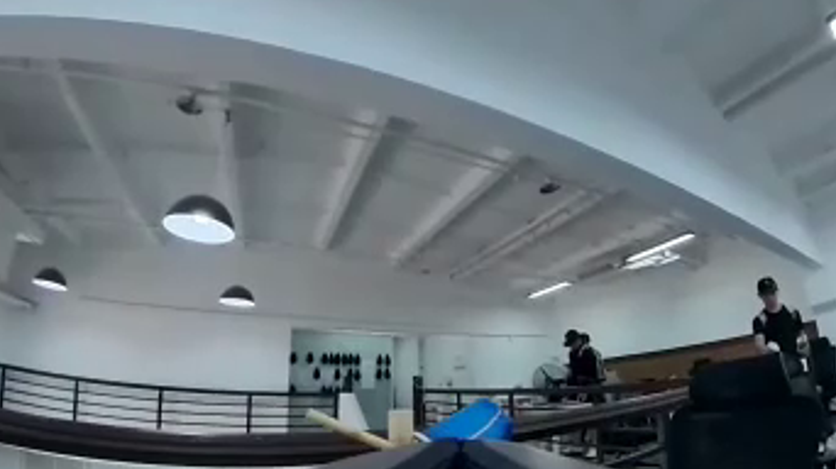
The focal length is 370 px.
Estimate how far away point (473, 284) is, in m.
7.56
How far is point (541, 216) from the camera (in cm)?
539.2
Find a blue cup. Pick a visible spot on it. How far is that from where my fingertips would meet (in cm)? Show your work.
Where the fingertips would meet: at (478, 433), depth ≈ 11.0 cm
Blue cup: at (468, 426), depth ≈ 29.5 cm
Forward = object depth - fingertip depth = 29.5 - 11.0 = 18.5 cm
Right of the fingertips ≈ 0.5 cm
Down from the fingertips ≈ 8.4 cm
Total distance = √(forward² + right² + down²) = √(18.5² + 0.5² + 8.4²) = 20.3 cm
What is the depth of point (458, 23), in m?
1.47
